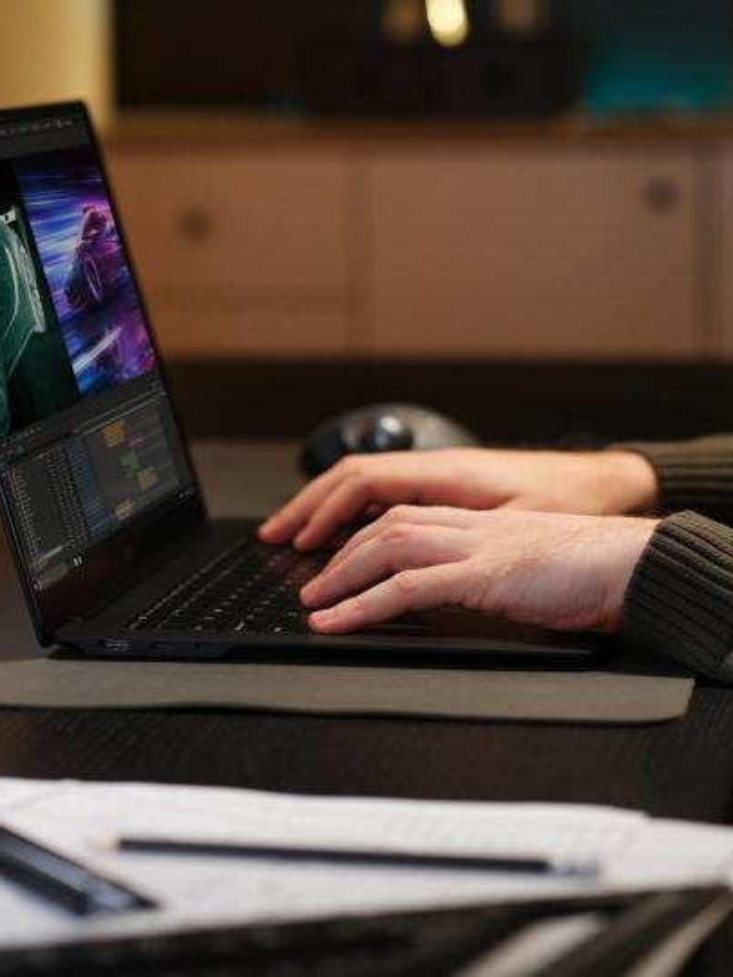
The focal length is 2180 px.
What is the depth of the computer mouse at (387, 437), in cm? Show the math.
Opposite edges: (298, 466), (469, 431)
Real size across the line of sight ≈ 11.9 cm
Apparent size = sqrt((469 - 298)^2 + (466 - 431)^2) = 175 px
Distance from the camera = focal length * real size / apparent size = 2180 * 11.9 / 175 = 148.2 cm
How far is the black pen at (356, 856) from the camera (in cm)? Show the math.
Opposite edges: (112, 844), (600, 868)
Real size across the line of sight ≈ 16.3 cm
Apparent size = sqrt((600 - 112)^2 + (868 - 844)^2) = 489 px
Distance from the camera = focal length * real size / apparent size = 2180 * 16.3 / 489 = 72.7 cm
